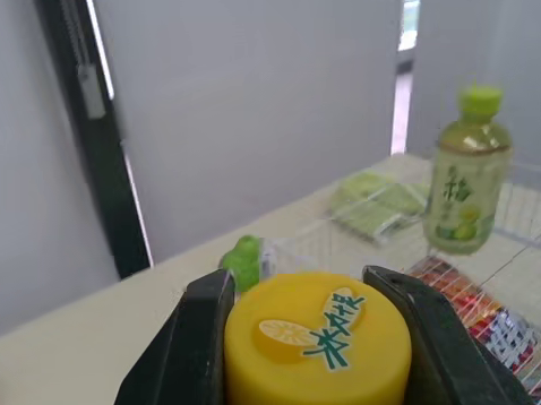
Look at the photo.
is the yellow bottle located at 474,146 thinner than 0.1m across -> Yes.
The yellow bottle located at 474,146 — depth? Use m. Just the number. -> 0.377
